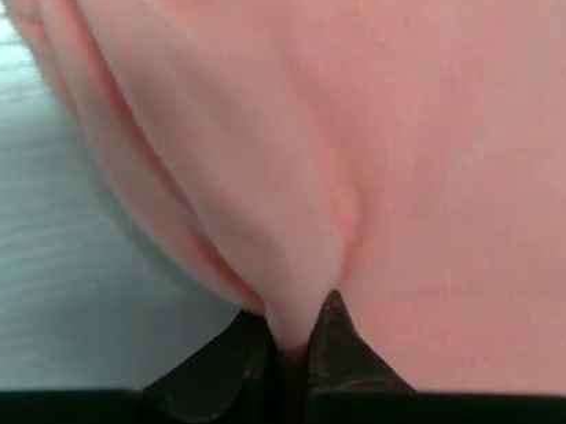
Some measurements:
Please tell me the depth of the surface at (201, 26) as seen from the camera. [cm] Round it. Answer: 12 centimetres or so.
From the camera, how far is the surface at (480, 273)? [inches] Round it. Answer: It's about 6 inches away.
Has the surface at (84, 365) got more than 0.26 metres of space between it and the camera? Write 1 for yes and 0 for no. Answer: 0
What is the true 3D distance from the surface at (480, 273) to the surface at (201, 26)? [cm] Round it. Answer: 11 centimetres or so.
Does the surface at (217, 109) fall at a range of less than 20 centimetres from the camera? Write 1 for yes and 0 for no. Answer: 1
